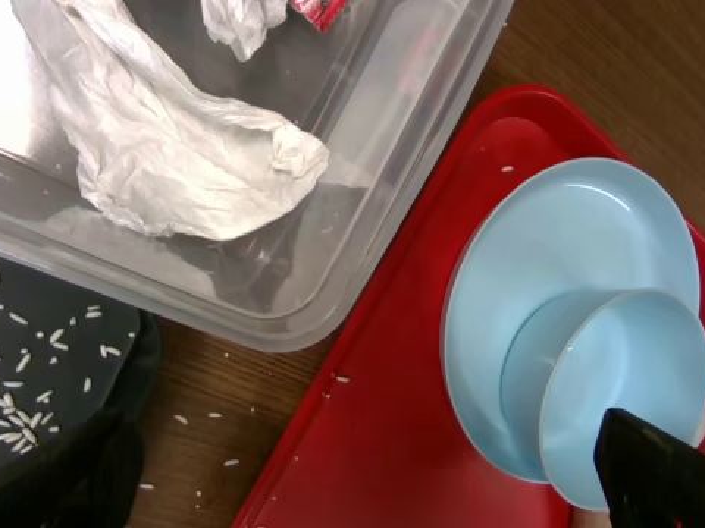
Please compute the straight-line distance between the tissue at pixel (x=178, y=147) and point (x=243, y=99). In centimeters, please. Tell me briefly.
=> Straight-line distance, the tissue at pixel (x=178, y=147) to point (x=243, y=99): 4.4 cm.
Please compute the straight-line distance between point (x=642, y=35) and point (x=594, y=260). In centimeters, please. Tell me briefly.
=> Straight-line distance, point (x=642, y=35) to point (x=594, y=260): 14.0 cm.
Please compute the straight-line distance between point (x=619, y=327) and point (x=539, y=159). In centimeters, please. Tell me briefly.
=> Straight-line distance, point (x=619, y=327) to point (x=539, y=159): 12.0 cm.
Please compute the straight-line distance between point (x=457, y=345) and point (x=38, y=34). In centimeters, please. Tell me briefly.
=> Straight-line distance, point (x=457, y=345) to point (x=38, y=34): 22.8 cm.
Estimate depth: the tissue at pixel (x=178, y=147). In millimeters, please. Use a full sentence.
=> Relative to the camera, the tissue at pixel (x=178, y=147) sits at a depth of 178 mm.
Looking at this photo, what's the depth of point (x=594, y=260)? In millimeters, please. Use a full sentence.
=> Point (x=594, y=260) appears at a camera distance of 282 mm.
